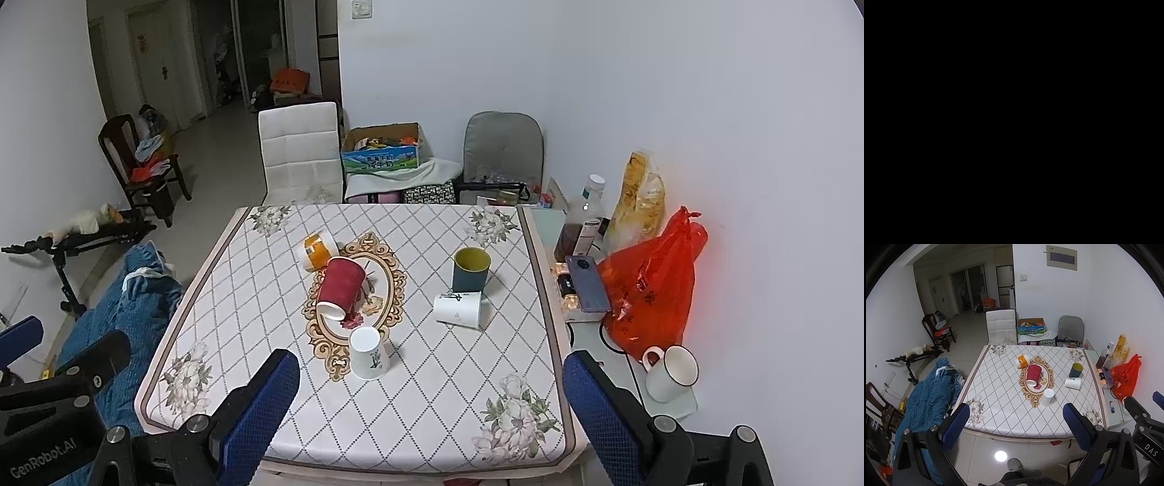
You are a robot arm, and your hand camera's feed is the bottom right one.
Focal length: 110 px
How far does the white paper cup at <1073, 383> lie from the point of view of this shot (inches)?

Looks like 24.0 inches.

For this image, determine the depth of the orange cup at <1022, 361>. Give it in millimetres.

Its depth is about 744 millimetres.

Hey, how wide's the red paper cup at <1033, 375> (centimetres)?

My estimate is 8.1 centimetres.

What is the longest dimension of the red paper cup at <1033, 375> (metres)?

I'd guess 0.135 metres.

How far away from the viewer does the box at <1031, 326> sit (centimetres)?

It's roughly 141.1 centimetres from the lens.

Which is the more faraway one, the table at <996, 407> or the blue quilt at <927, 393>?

The blue quilt is farther.

